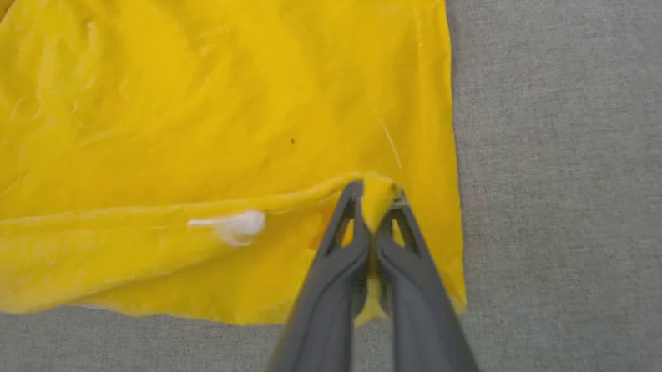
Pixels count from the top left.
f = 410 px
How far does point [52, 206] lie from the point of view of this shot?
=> 236 millimeters
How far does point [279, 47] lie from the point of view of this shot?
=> 221 millimeters
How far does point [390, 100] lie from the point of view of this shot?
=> 197 millimeters
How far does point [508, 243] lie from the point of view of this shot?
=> 172 millimeters
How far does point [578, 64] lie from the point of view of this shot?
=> 182 millimeters
